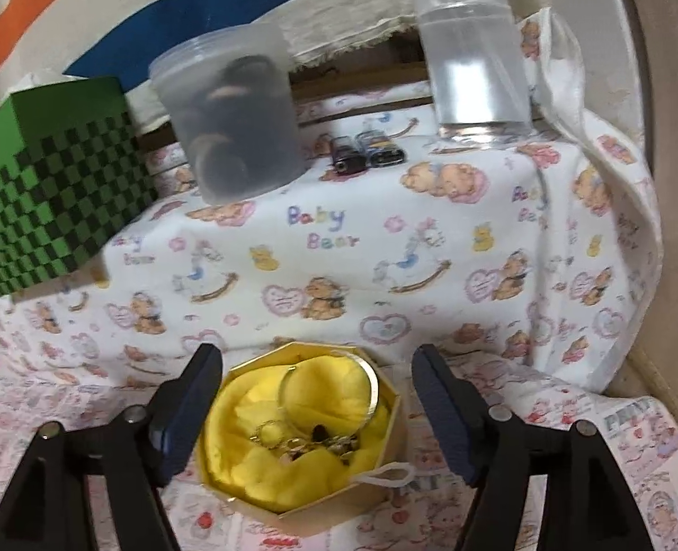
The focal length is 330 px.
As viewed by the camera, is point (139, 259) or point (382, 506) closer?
point (382, 506)

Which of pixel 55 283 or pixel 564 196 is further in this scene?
pixel 55 283

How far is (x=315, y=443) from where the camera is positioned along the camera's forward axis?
17.4cm

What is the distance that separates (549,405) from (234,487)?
0.197 metres

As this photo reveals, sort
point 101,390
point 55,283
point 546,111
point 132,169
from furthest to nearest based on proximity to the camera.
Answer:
point 101,390, point 132,169, point 55,283, point 546,111

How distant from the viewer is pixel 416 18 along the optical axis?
0.167 meters

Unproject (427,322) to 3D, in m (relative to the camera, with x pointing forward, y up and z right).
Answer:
(0.211, -0.032, 0.059)

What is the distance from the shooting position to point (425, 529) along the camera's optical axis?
0.122 meters

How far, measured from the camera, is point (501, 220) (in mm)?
174

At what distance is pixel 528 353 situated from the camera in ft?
0.721

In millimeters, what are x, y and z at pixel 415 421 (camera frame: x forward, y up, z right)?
(189, -94, 50)

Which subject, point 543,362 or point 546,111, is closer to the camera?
point 546,111

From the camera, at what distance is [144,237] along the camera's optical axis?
0.183m

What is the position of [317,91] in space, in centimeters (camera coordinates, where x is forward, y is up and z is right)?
(25.7, 16.5, -1.7)

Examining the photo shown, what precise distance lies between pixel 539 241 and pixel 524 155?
56 mm

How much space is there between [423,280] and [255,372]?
125 mm

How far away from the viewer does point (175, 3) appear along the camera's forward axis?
17.1cm

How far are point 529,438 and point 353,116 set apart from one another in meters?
0.253

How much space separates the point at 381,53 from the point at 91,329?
37.8 cm

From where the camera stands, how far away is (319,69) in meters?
0.300

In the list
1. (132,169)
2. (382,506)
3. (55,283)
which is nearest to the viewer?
(382,506)

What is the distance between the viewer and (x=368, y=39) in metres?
0.184

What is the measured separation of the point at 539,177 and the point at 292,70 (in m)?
0.188
